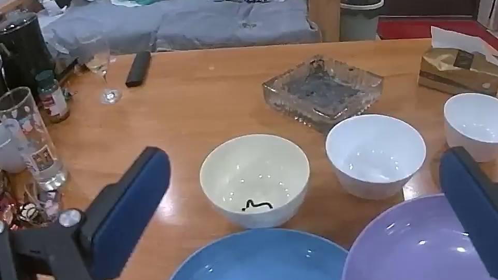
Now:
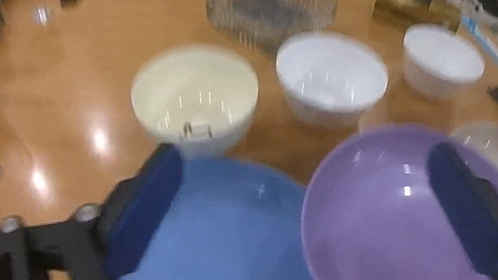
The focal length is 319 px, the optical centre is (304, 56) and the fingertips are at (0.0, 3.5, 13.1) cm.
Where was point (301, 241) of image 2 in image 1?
out of view
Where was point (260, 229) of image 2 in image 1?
out of view
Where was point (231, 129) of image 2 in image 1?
[288, 202]
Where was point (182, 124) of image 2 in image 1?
[245, 200]
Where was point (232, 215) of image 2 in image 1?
[283, 277]
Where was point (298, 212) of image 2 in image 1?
[340, 272]
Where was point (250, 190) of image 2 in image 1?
[300, 255]
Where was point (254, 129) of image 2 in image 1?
[308, 202]
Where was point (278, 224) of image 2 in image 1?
out of view
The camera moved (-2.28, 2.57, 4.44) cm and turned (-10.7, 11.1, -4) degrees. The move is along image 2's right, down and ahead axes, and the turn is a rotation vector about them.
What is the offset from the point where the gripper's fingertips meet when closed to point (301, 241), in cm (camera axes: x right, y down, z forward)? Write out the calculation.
Same point in image 1: out of view, so can't triangulate
Depth by eye ≈ 16.7 cm
Right of the camera ≈ -0.2 cm
Down from the camera ≈ 11.0 cm
Offset = (right, down, depth) - fingertips = (-0.2, 11.0, 16.7) - (0.0, 3.5, 13.1) = (-0.2, 7.5, 3.6) cm
Between the fingers? no
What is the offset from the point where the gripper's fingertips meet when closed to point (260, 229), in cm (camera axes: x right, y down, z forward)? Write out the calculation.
Same point in image 1: out of view, so can't triangulate
Depth by eye ≈ 23.9 cm
Right of the camera ≈ -3.7 cm
Down from the camera ≈ 14.6 cm
Offset = (right, down, depth) - fingertips = (-3.7, 14.6, 23.9) - (0.0, 3.5, 13.1) = (-3.7, 11.1, 10.8) cm
Between the fingers? no
